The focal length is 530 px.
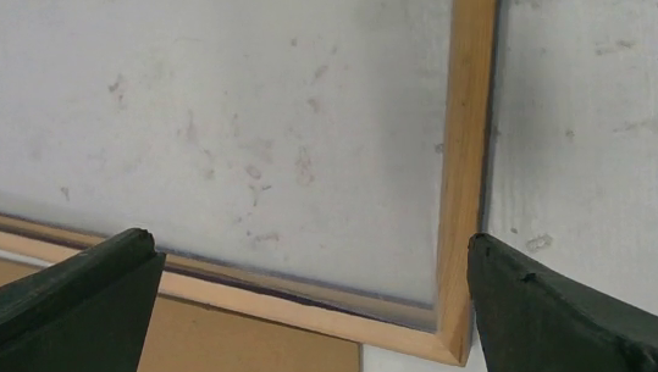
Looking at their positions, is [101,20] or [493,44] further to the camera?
[101,20]

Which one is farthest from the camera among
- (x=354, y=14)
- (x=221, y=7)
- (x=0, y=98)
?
(x=0, y=98)

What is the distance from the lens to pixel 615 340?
0.074 metres

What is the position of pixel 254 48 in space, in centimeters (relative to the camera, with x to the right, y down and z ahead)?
(-4.0, -7.3, 28.1)

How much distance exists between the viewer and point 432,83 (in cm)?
24.6

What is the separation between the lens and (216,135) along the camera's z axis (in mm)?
305

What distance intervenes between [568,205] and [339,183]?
111 mm

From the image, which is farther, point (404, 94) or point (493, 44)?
point (404, 94)

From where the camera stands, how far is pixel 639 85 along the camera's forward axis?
21.2cm

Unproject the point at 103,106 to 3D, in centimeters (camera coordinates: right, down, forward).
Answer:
(-14.5, -5.1, 33.7)

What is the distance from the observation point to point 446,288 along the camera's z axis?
26.3cm

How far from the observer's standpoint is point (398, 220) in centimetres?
27.1

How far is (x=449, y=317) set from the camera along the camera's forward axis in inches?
10.19

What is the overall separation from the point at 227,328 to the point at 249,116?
0.138m

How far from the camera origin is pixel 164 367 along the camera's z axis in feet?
1.216

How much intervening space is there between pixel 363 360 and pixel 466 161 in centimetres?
13.3

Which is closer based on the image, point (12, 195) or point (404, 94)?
point (404, 94)

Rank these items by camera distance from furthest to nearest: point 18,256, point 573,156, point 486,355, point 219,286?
1. point 18,256
2. point 219,286
3. point 573,156
4. point 486,355

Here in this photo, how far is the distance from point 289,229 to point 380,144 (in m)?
0.075

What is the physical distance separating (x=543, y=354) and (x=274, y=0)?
0.224 meters

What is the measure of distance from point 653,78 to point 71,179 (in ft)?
1.145

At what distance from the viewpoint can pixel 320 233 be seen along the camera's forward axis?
29.2 centimetres

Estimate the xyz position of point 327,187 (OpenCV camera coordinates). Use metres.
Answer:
(-0.001, 0.001, 0.283)
